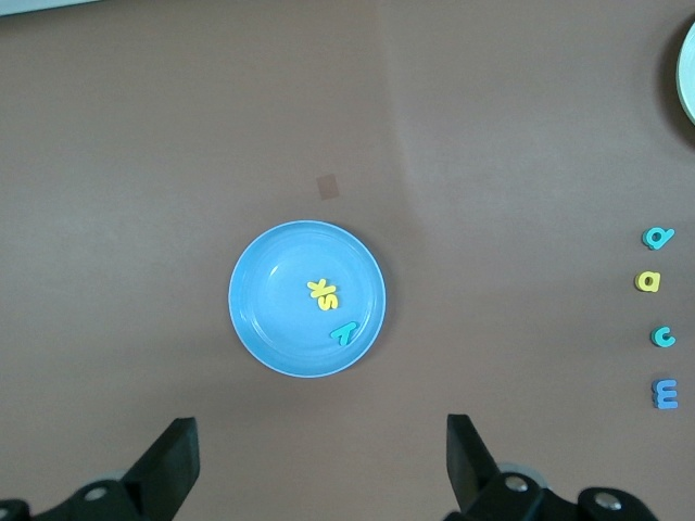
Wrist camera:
- the blue plate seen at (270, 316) side relative to gripper (left/right): left
- TCP to the blue plate along tool axis: 38 cm
